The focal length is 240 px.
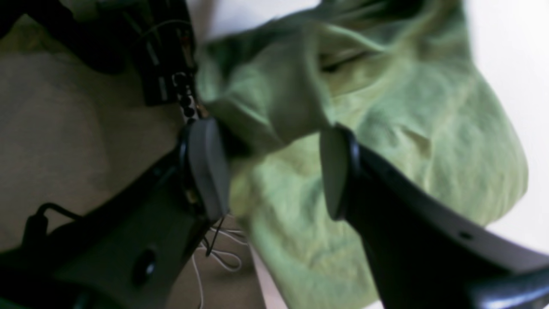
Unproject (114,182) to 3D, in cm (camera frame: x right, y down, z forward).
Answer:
(-60.1, 10.3, 87.4)

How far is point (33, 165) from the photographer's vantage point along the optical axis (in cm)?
85.0

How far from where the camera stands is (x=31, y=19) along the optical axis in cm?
85.7

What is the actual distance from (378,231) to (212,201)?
0.191ft

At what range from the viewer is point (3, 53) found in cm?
84.8

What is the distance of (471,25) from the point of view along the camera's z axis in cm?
20.3

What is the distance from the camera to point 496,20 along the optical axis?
0.207 m

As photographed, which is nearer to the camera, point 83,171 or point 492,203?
point 492,203

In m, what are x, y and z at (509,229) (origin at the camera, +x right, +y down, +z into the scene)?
(0.209, 0.067, 0.206)

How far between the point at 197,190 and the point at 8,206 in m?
1.226

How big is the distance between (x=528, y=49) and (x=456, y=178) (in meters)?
0.152

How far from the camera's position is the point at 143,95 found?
886 millimetres

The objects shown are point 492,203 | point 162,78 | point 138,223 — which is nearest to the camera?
point 138,223

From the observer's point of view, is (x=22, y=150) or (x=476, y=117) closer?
(x=476, y=117)

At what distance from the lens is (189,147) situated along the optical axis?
0.269 feet

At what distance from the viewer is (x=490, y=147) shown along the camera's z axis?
0.183 meters

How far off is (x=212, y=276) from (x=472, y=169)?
90.6 cm

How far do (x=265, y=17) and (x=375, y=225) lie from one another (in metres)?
0.184

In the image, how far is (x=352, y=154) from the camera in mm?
79

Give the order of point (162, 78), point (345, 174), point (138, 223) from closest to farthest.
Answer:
point (138, 223), point (345, 174), point (162, 78)

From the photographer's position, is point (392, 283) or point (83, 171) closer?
point (392, 283)

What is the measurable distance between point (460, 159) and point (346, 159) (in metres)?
0.155

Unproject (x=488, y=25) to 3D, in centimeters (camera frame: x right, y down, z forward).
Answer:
(19.0, -11.6, 20.6)
